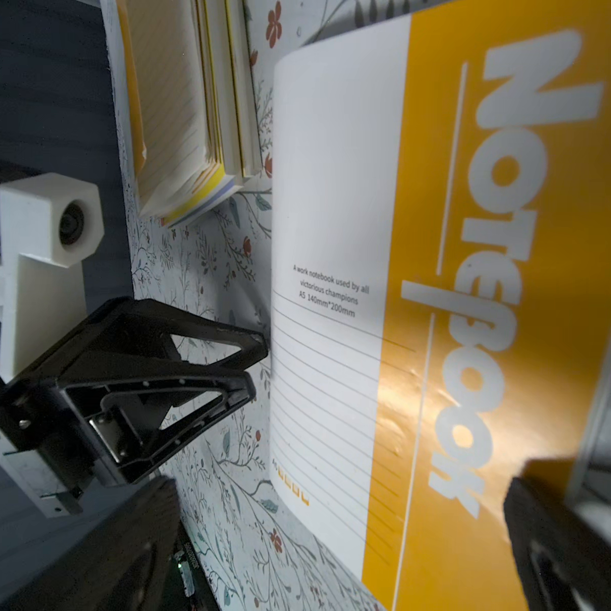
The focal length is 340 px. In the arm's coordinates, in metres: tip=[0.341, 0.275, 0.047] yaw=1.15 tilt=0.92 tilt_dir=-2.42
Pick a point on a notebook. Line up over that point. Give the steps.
Notebook: pixel (477, 138)
Spot straight below the gripper: (423, 451)
Offset right in the image ≈ 0.016 m
Offset up in the image ≈ 0.089 m
Image right, in the arm's axes = (cos(yaw), sin(yaw)) = (cos(1.15), sin(1.15)) = (0.408, 0.913)
Image up, in the arm's axes = (-sin(yaw), cos(yaw)) = (-0.913, 0.408)
Move = offset right × image right + offset up × image up = 0.016 × (0.408, 0.913) + 0.089 × (-0.913, 0.408) = (-0.075, 0.051) m
Target = tip + move = (0.341, 0.275) + (-0.075, 0.051) = (0.266, 0.326) m
Length of the move = √((-0.075)² + 0.051²) = 0.091 m
Lined up already (within 0.02 m)? 0.091 ≥ 0.02, so no
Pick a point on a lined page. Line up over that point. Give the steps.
Lined page: pixel (162, 22)
Spot straight below the gripper: (423, 451)
Offset right in the image ≈ -0.154 m
Offset up in the image ≈ 0.178 m
Image right, in the arm's axes = (cos(yaw), sin(yaw)) = (cos(1.15), sin(1.15)) = (0.408, 0.913)
Image up, in the arm's axes = (-sin(yaw), cos(yaw)) = (-0.913, 0.408)
Move = offset right × image right + offset up × image up = -0.154 × (0.408, 0.913) + 0.178 × (-0.913, 0.408) = (-0.225, -0.068) m
Target = tip + move = (0.341, 0.275) + (-0.225, -0.068) = (0.116, 0.207) m
Length of the move = √((-0.225)² + (-0.068)²) = 0.235 m
Lined up already (within 0.02 m)? 0.235 ≥ 0.02, so no
